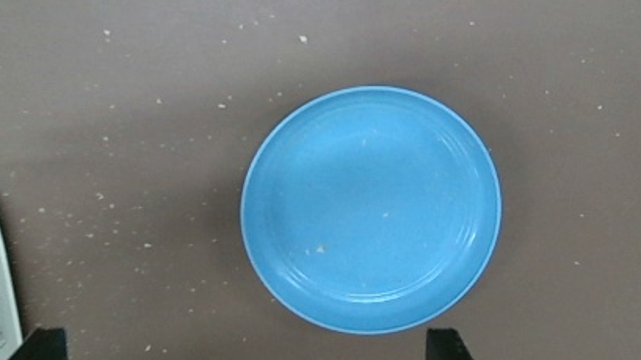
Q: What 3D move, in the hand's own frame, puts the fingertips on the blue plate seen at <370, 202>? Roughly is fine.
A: Right 8 cm, down 4 cm, forward 31 cm
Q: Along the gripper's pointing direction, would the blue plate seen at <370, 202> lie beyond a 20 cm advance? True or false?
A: True
